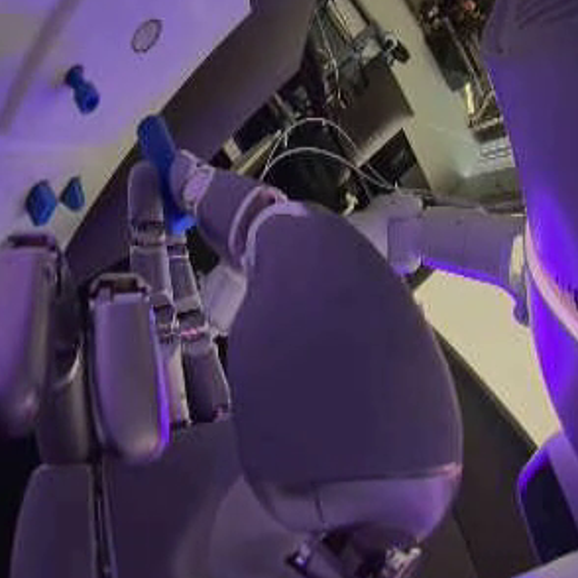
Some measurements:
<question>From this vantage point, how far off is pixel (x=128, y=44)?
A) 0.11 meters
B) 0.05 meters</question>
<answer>A</answer>
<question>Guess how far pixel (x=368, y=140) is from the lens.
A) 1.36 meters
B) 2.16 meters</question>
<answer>A</answer>
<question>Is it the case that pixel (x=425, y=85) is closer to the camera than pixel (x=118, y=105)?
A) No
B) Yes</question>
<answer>A</answer>
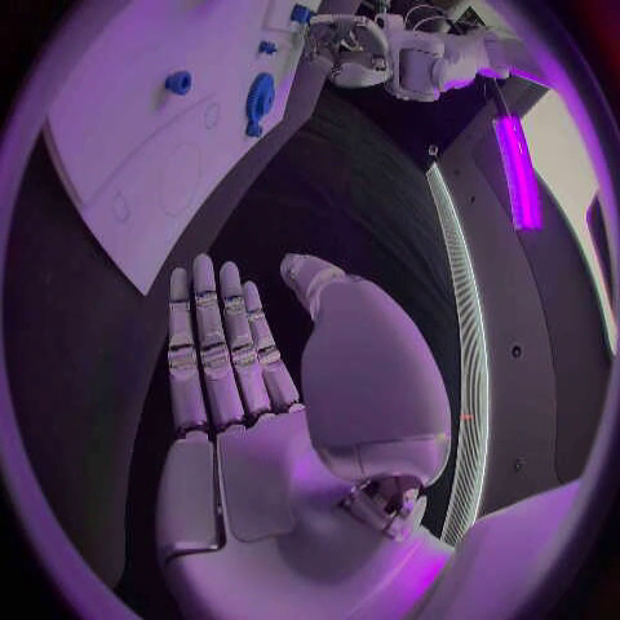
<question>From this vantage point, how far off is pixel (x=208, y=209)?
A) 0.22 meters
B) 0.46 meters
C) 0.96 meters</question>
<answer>A</answer>
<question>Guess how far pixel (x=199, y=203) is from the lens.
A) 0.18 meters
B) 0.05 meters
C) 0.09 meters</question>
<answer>A</answer>
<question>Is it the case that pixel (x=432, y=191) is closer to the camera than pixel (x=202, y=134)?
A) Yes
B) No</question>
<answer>B</answer>
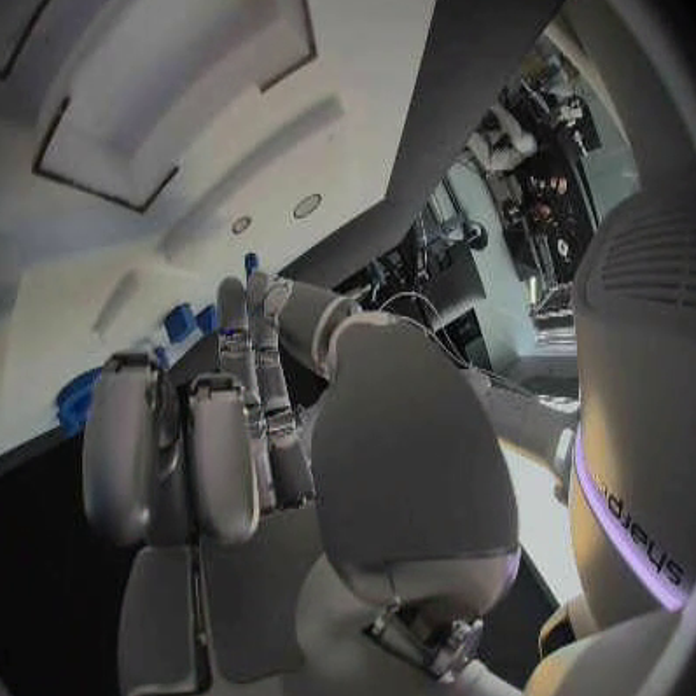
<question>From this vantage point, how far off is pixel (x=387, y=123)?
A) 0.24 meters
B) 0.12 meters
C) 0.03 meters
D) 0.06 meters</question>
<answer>B</answer>
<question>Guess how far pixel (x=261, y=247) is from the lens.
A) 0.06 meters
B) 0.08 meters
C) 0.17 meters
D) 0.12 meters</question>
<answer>C</answer>
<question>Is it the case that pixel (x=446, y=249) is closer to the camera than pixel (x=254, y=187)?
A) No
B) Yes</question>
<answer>A</answer>
